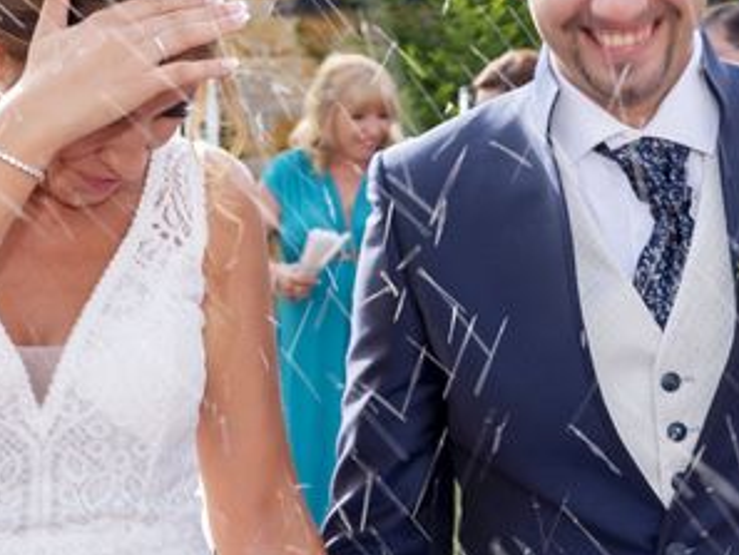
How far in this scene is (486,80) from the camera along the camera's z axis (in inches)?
244

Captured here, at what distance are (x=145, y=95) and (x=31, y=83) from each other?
0.11m

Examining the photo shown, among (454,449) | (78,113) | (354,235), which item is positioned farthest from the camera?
(354,235)

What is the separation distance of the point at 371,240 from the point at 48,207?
15.2 inches

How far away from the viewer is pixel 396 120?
22.2 feet

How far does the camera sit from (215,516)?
81.4 inches

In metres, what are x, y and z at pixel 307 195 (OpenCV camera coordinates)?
(-0.22, -0.30, 6.49)

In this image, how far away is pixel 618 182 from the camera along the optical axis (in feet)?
6.25

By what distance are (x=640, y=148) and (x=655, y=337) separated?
0.21 meters

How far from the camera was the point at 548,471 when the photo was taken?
1837 millimetres

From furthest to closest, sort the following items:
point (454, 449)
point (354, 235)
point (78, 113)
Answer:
point (354, 235) → point (454, 449) → point (78, 113)

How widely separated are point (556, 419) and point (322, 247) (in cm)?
440

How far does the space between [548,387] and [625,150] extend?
0.27 meters

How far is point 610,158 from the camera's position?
6.25 ft

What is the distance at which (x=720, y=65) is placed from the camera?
6.43 ft

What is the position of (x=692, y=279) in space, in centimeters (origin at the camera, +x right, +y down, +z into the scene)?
(34, 0, 184)

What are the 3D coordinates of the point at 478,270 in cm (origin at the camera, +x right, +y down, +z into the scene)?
(12, -1, 190)

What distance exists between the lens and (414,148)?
78.9 inches

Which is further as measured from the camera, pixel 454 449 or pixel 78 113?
pixel 454 449

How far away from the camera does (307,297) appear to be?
6.33 m

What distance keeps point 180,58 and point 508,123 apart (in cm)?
41

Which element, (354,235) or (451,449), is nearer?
(451,449)
